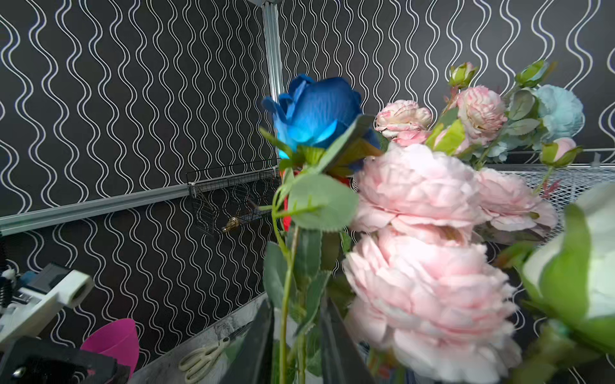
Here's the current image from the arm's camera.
Along its own axes, the gripper should go toward the tall flower at (x=481, y=106) by 23.3 centimeters to the right and 5.1 centimeters up.
